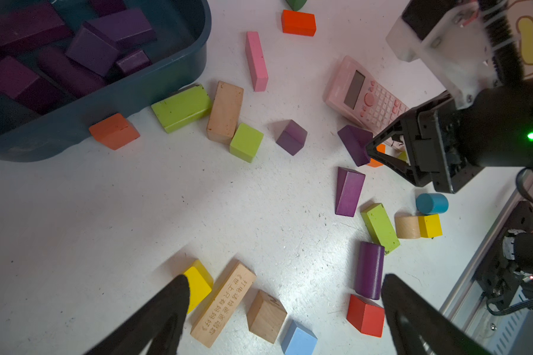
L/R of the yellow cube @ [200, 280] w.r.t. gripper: left
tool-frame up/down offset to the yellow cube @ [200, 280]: 79 millimetres down
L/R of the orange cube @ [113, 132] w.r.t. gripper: left
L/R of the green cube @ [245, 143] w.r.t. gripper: left
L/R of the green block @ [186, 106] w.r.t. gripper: left
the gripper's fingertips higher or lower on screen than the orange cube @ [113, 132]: lower
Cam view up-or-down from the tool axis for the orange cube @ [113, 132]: up
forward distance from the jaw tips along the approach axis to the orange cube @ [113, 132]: 121 millimetres
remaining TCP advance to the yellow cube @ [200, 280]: 62 millimetres
